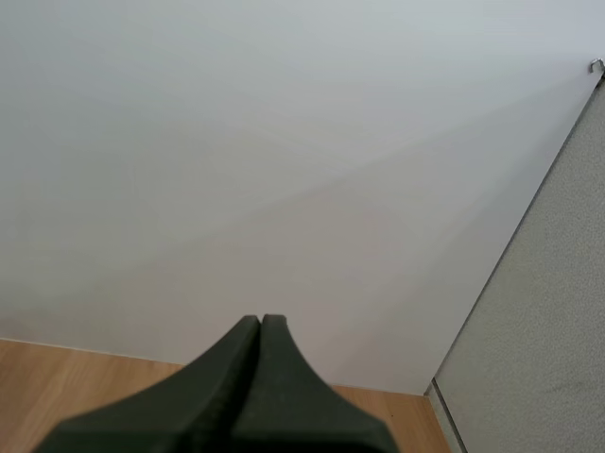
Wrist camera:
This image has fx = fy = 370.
Estimate the distance from the camera to the surface at x=60, y=133.
Answer: It's about 18.2 inches away.
If you stretched a string from the surface at x=361, y=192 straight to the surface at x=288, y=316, how long would it be?
Answer: I'd say 9.8 inches.
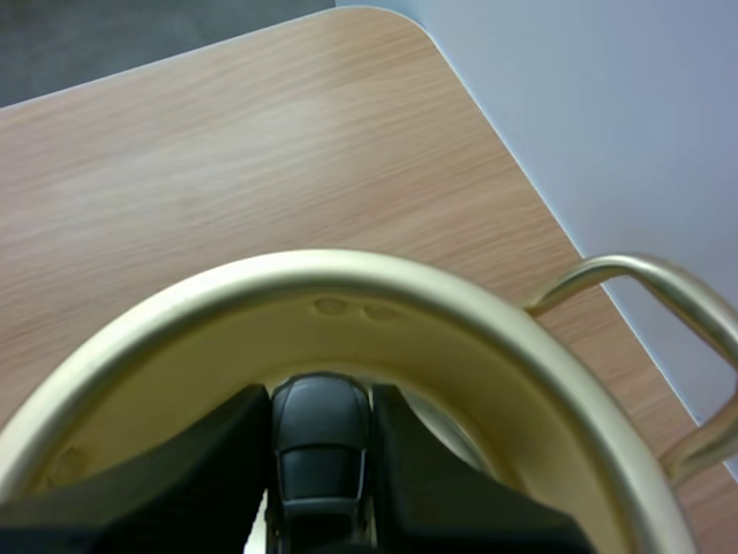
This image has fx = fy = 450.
Estimate the distance from the camera to the surface at x=195, y=58.
Answer: It's about 9.7 inches away.
If you stretched a string from the surface at x=195, y=58 straight to the surface at x=401, y=54, how long would it be?
Answer: I'd say 4.5 inches.
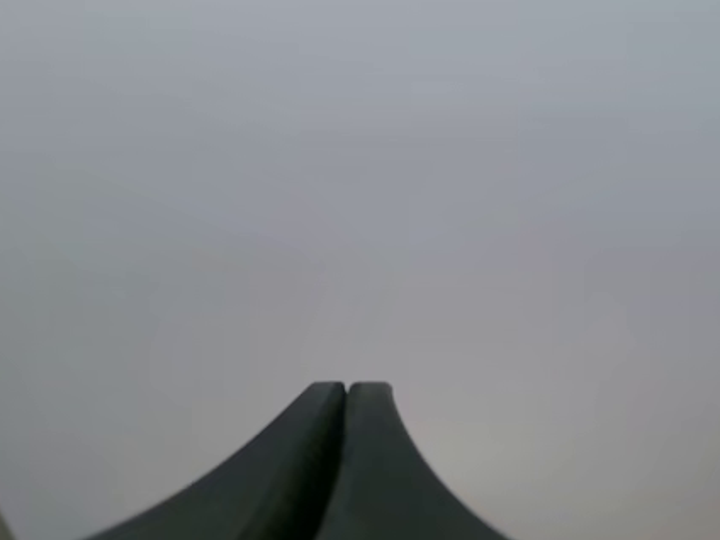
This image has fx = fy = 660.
Estimate the distance from the camera to the surface at x=571, y=192.
Answer: It's about 13.5 inches away.
If you stretched a string from the surface at x=194, y=213 straight to the surface at x=568, y=7, how long would it be?
Answer: I'd say 9.3 inches.
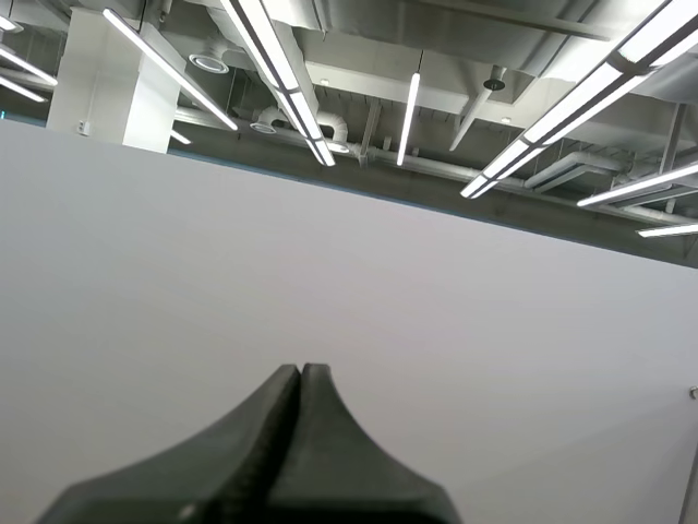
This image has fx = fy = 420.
Estimate the distance from the camera to the surface at x=350, y=438.
Answer: It's about 2.9 inches away.
If you stretched a string from the surface at x=669, y=361 straight to the surface at x=630, y=431, how long would it be?
Answer: I'd say 4.2 inches.
